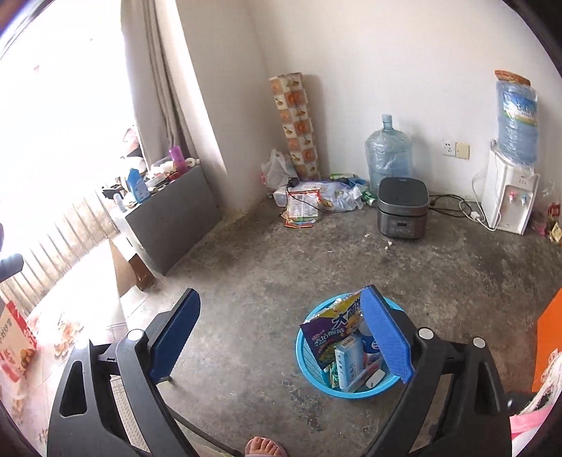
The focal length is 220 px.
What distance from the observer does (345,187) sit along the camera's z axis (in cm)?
120.0

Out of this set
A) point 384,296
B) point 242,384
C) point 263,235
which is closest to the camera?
point 242,384

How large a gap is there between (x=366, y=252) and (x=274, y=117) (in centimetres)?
113.3

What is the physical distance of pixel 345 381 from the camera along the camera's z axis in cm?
40.6

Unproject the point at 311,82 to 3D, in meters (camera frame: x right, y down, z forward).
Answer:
(0.213, -0.978, 1.153)

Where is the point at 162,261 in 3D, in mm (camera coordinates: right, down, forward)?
(-648, 159, 1074)

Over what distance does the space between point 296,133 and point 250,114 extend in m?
0.33

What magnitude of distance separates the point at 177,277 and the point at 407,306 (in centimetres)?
106.7

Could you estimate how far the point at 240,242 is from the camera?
1.16 metres

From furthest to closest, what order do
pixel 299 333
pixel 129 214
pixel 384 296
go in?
pixel 129 214 > pixel 384 296 > pixel 299 333

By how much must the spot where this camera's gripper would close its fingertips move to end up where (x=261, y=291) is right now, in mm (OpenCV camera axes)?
(-69, 199, 718)

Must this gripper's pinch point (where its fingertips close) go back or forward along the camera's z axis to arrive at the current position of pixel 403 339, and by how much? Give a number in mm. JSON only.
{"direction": "back", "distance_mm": 63}

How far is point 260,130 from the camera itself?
1343mm

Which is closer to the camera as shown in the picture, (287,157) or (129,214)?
(129,214)

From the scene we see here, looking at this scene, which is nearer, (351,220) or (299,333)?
(299,333)

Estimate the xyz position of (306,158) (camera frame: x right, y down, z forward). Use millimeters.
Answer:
(186, -494, 1386)

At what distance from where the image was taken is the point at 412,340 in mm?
65

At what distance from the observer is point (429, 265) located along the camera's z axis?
0.70 meters

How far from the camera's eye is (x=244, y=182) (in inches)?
53.77

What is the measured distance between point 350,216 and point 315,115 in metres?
0.74

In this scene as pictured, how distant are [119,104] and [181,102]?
1.26 meters

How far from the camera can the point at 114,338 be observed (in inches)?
7.95

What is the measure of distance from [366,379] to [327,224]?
2.600ft

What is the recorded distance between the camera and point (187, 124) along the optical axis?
48.42 inches

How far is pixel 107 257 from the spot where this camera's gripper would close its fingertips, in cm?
46.5

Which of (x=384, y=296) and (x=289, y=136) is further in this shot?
(x=289, y=136)

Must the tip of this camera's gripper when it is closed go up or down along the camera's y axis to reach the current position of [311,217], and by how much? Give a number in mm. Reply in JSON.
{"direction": "up", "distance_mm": 119}
